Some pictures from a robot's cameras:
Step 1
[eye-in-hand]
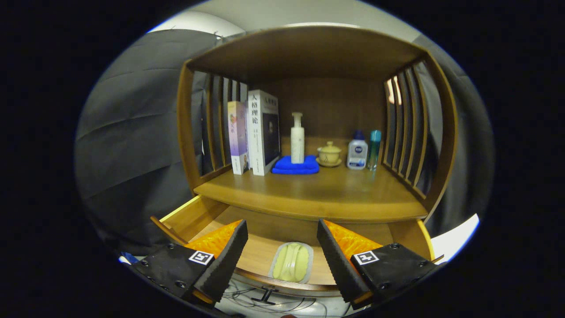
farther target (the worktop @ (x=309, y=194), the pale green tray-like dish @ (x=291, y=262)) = the worktop
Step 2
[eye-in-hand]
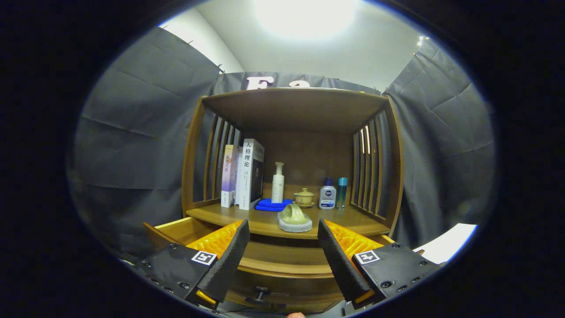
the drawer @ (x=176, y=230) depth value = 23.7 cm
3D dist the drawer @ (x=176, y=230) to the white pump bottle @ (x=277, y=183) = 39.5 cm
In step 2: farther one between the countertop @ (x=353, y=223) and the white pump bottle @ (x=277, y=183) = the white pump bottle
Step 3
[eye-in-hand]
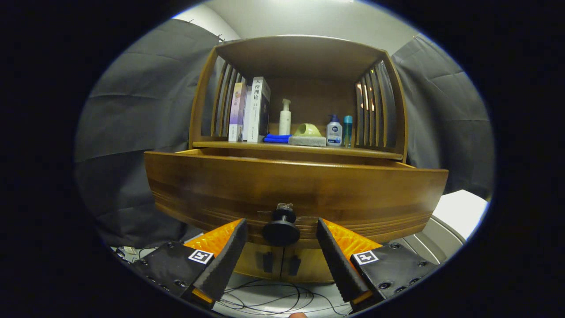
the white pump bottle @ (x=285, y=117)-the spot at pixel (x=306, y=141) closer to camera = the spot at pixel (x=306, y=141)
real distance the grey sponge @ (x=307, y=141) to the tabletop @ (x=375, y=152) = 16.2 cm
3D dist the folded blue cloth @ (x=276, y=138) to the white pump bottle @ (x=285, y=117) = 12.2 cm
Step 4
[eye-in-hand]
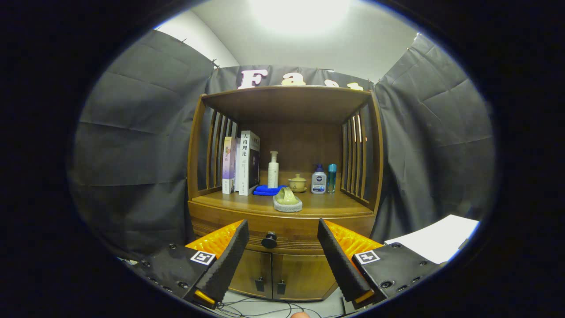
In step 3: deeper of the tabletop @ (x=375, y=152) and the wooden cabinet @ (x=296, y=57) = the wooden cabinet
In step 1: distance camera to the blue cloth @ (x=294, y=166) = 41.8 cm
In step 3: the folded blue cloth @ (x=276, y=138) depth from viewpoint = 48.0 cm
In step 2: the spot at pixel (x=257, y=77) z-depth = 135.6 cm
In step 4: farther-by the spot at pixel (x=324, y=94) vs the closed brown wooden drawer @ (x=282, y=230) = 5.1 cm
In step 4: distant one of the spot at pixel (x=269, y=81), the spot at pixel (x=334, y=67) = the spot at pixel (x=334, y=67)
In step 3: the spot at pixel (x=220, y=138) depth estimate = 46.2 cm
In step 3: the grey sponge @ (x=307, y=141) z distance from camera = 30.2 cm
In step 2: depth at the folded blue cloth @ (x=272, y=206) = 47.2 cm
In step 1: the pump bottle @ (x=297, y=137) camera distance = 44.7 cm
